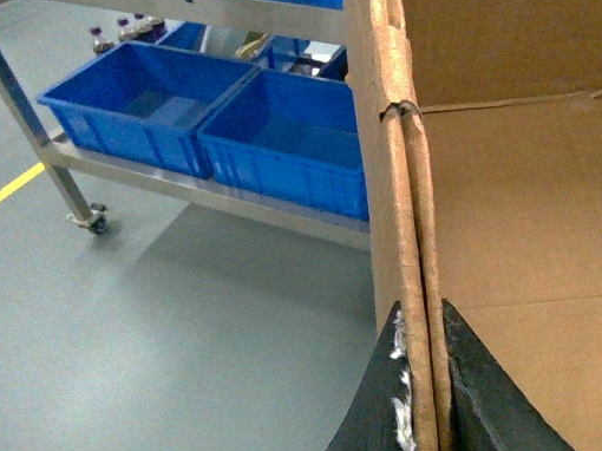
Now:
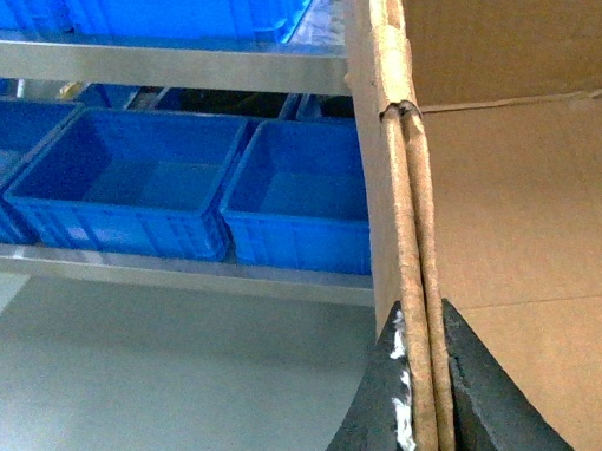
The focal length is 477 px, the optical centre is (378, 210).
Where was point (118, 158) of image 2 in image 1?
[275, 117]
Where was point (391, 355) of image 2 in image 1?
on the gripper
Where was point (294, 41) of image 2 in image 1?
hidden
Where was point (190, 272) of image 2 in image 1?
[334, 225]
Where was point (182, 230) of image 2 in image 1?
[337, 186]
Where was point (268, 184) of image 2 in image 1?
hidden
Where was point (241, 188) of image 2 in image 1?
hidden
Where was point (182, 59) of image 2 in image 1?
hidden
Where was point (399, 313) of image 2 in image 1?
on the gripper
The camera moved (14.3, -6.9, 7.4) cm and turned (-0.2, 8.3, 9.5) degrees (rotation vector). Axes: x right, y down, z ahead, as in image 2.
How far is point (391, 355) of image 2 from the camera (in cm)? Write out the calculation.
Same point in image 1: it moves with the camera, so can't triangulate
Estimated depth ≈ 7.5 cm
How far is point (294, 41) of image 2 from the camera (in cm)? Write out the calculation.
Same point in image 1: hidden, so can't triangulate
Estimated depth ≈ 69.3 cm
